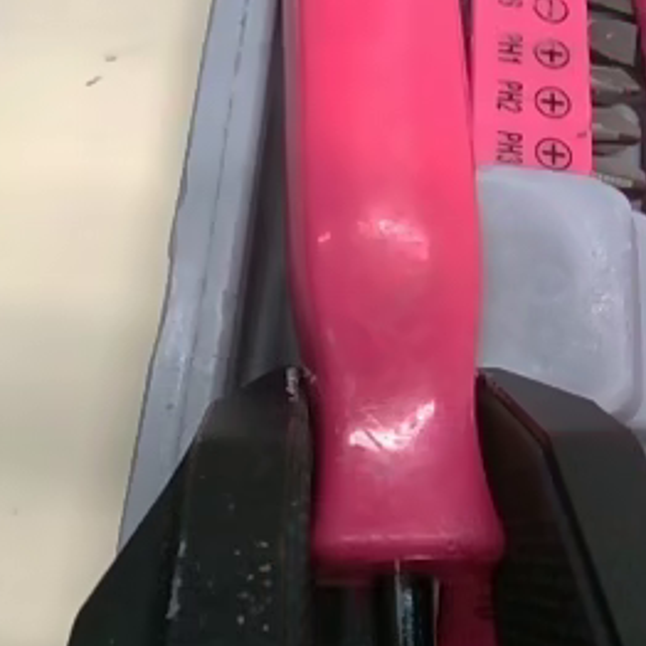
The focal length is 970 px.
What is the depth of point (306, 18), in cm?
11.1
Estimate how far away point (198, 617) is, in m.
0.06
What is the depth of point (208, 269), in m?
0.11
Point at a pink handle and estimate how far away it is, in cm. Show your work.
Position in the image: (383, 230)
Endpoints: (290, 215), (475, 201)
Apparent size = √((475 − 290)² + (215 − 201)²) = 186 px
Real size ≈ 2.0 cm
Depth = focal length × real size / apparent size = 970 × 2.0 / 186 = 10.4 cm
